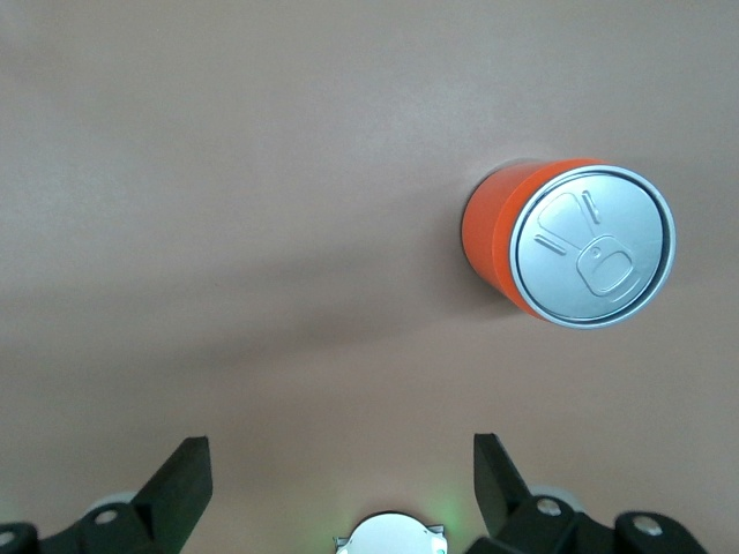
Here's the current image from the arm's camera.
The left/right gap between the gripper fingers and the can measures 8.2 in to the right.
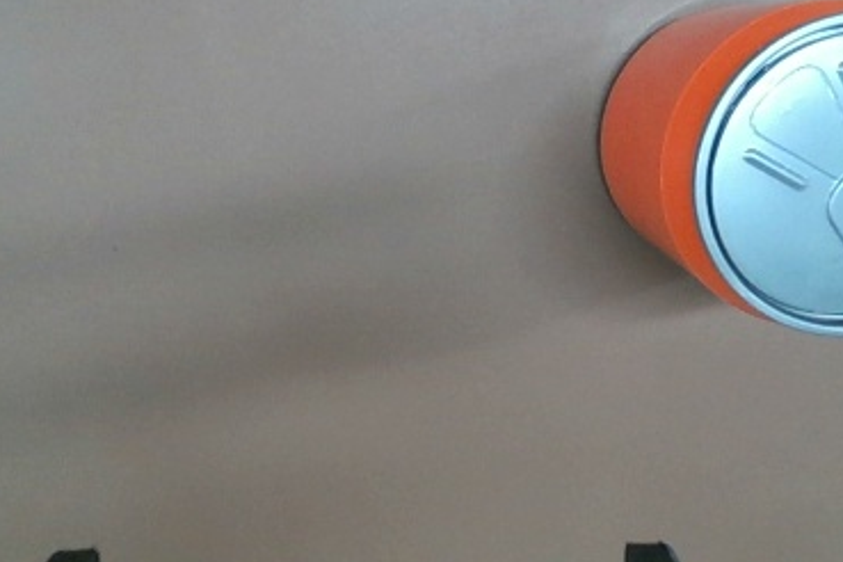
The left/right gap between the gripper fingers and the can near (816,154) measures 8.1 in to the right.
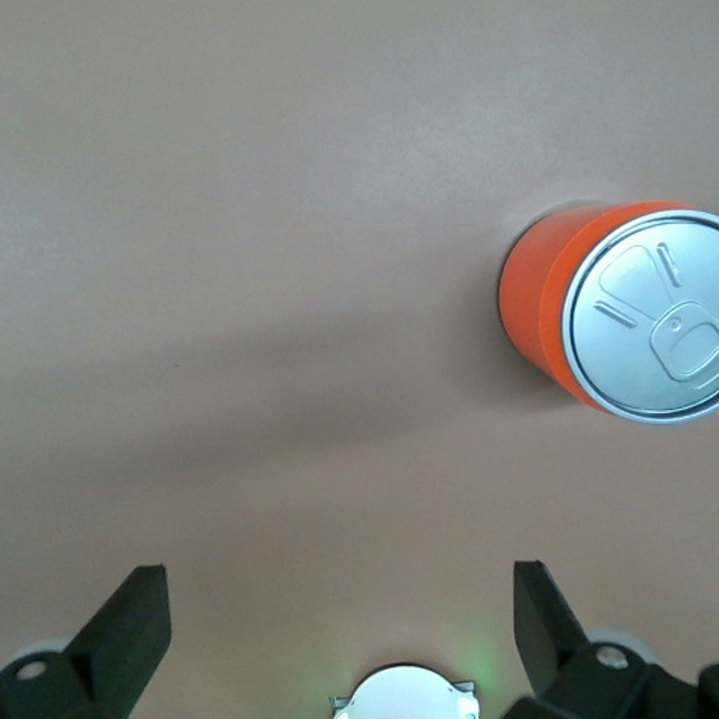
The left/right gap between the gripper fingers and the can measures 8.2 in to the right.
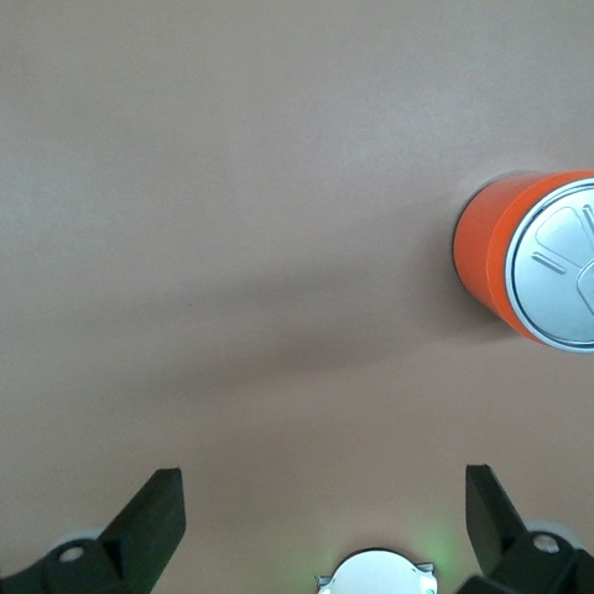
The left/right gap between the gripper fingers and the can measures 8.2 in to the right.
